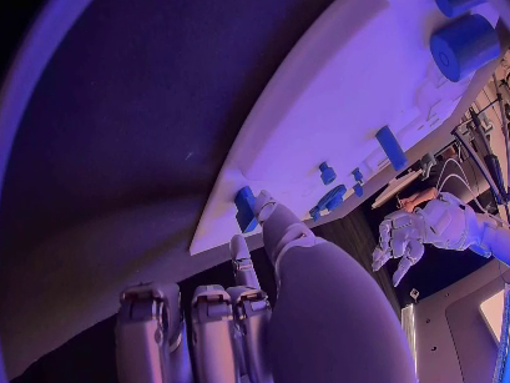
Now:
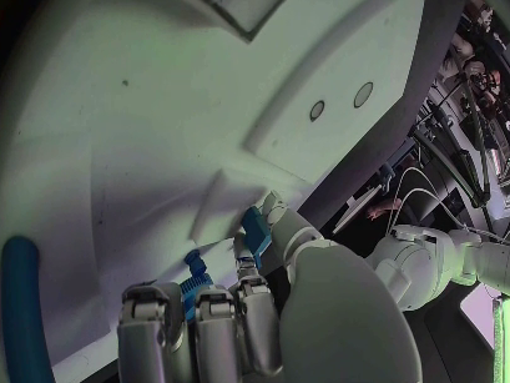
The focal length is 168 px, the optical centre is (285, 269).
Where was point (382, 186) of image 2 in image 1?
[422, 171]
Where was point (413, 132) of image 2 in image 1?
[455, 131]
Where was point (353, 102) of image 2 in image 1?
[428, 126]
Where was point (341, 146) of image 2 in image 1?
[415, 141]
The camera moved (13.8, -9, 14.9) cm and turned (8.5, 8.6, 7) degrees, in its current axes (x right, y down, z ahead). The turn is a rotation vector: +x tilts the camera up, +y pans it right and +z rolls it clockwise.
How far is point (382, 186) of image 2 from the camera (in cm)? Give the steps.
In image 1: (422, 171)
Lens distortion: too large to triangulate
Depth: about 123.4 cm
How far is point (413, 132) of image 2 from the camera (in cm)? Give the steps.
In image 1: (455, 131)
Lens distortion: too large to triangulate
Depth: about 40.4 cm
